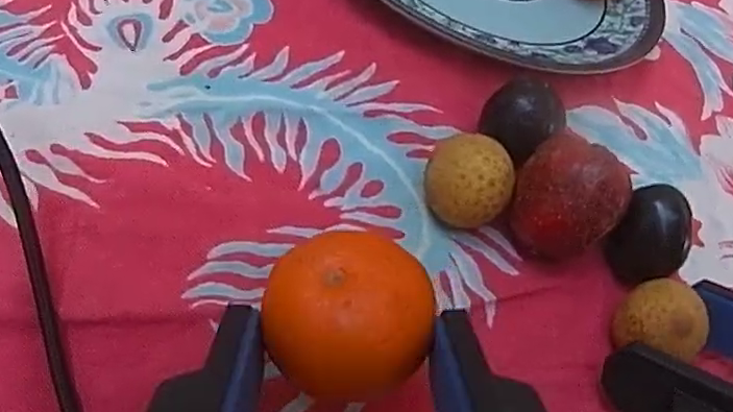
Measured in real life, the longer item of the orange at [346, 303] and the small yellow fruit at [468, 175] is the orange.
The side of the image the orange at [346, 303] must move toward to reach the red fruit at [572, 194] is the right.
In this shot, the vertical image direction of the small yellow fruit at [468, 175] with respect to the orange at [346, 303] is up.
If the robot picked up the orange at [346, 303], it would carry it to the small yellow fruit at [468, 175] by moving it to the right in the frame.
